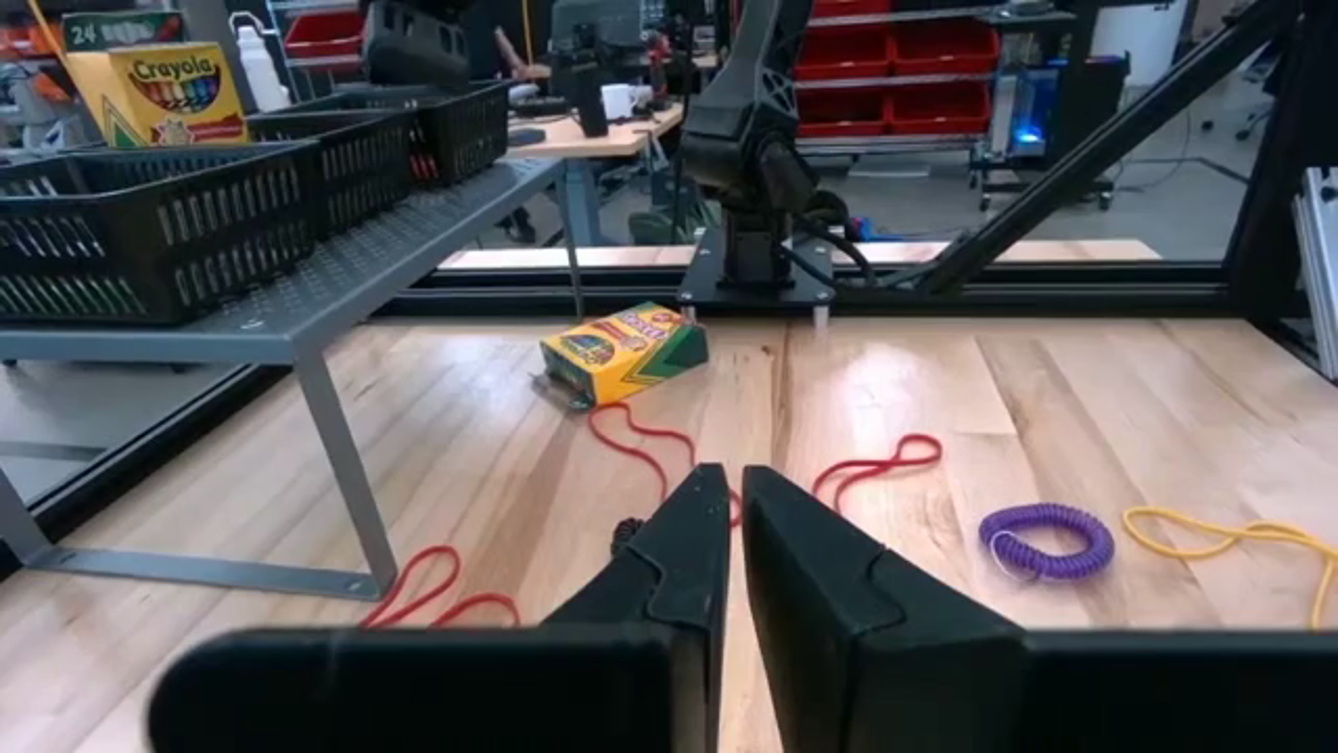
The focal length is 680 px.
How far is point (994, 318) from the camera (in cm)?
52.5
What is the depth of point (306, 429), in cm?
45.9
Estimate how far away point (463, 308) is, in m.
0.605
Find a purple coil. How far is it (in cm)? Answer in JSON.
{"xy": [1033, 515], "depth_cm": 32.1}
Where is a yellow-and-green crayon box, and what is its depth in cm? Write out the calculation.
Pixel: (634, 348)
Endpoints: (554, 378), (698, 328)
Size in pixels = sqrt((698 - 554)^2 + (378 - 328)^2) = 152 px
True size ≈ 10.8 cm
Depth = focal length * true size / size in pixels = 680 * 10.8 / 152 = 48.3 cm
